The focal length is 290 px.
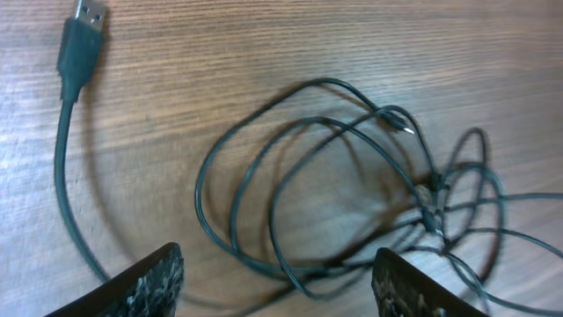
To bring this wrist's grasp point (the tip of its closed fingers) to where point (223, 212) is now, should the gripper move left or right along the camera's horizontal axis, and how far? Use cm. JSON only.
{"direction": "left", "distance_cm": 3.5}

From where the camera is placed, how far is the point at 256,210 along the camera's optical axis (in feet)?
0.601

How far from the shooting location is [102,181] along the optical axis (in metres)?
0.149

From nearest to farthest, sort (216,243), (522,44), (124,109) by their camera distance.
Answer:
(124,109) → (216,243) → (522,44)

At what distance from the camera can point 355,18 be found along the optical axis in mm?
198

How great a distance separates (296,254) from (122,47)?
0.534 feet

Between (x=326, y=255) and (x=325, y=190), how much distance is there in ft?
0.159

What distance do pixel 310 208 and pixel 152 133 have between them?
0.111 m

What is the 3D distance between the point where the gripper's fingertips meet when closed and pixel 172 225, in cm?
9.3

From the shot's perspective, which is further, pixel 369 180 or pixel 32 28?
pixel 369 180

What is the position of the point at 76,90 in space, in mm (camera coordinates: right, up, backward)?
(-96, 32, -131)

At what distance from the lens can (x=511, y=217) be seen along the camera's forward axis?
29.1cm

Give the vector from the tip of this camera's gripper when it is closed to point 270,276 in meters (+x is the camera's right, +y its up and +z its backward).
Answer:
(-0.007, -0.045, -0.097)

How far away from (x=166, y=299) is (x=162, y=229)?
0.087 meters

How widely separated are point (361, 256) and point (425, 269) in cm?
7.4

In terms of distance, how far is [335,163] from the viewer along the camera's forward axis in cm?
20.3

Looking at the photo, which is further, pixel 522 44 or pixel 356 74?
pixel 522 44

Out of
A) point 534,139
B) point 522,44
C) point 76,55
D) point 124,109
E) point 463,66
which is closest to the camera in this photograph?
point 76,55

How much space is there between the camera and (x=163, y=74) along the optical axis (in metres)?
0.155

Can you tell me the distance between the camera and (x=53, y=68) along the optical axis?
0.448 feet

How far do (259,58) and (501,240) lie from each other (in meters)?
0.302

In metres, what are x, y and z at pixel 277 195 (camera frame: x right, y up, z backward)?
(-0.003, -0.024, -0.188)

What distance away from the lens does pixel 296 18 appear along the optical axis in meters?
0.181

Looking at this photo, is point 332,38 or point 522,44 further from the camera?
point 522,44

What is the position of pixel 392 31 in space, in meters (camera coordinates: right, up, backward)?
(0.082, 0.095, -0.211)

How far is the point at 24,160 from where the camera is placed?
0.136 metres

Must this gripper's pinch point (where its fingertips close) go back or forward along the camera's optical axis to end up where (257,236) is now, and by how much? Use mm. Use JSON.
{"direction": "forward", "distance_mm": 90}
